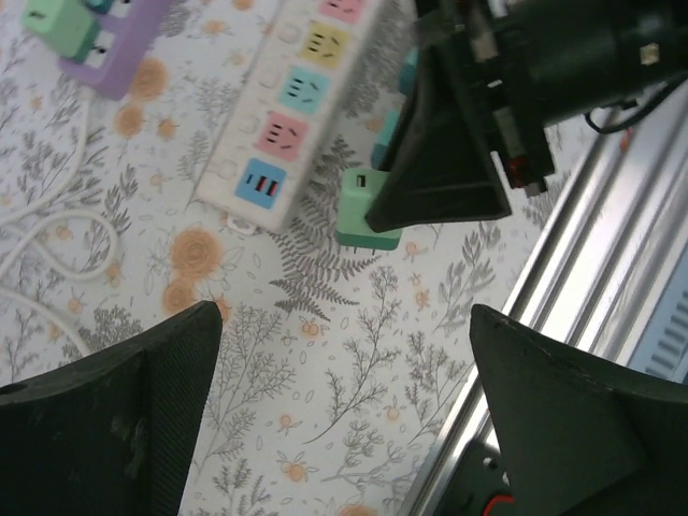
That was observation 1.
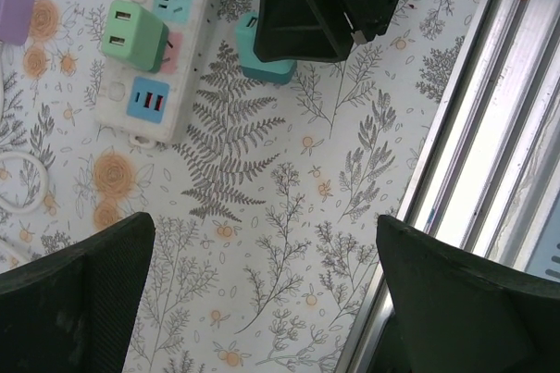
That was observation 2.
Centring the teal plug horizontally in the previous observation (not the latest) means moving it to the right.
